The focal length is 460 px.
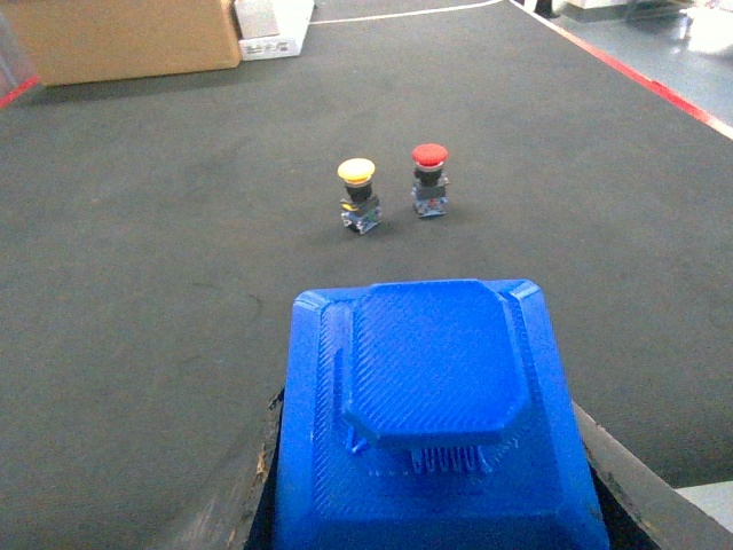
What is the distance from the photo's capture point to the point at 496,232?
0.523 meters

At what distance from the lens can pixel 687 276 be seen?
1.467 ft

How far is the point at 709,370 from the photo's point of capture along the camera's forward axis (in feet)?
1.218

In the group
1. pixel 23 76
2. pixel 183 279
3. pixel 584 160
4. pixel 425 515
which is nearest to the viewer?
pixel 425 515

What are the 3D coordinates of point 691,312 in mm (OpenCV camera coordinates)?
(282, 23, 414)

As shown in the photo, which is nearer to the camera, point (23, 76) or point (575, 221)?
point (575, 221)

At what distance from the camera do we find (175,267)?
521 mm

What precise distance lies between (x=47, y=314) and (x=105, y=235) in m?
0.141

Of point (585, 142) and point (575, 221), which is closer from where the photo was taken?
point (575, 221)

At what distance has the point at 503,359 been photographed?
0.221 ft

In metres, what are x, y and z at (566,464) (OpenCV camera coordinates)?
(0.028, 0.026, 0.067)

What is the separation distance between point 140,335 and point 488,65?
849mm

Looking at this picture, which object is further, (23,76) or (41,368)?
(23,76)

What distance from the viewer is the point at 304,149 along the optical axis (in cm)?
72.2

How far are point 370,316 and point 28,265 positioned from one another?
634 millimetres

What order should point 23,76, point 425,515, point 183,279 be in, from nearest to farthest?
point 425,515, point 183,279, point 23,76

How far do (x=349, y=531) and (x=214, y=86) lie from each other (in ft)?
3.564

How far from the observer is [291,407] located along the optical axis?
0.073 meters

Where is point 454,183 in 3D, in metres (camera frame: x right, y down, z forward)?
(0.101, -0.135, 0.607)

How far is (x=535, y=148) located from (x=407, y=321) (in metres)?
0.670

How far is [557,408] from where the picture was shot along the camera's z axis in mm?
72

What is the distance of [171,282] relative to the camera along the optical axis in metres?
0.502

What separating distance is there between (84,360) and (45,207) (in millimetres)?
349
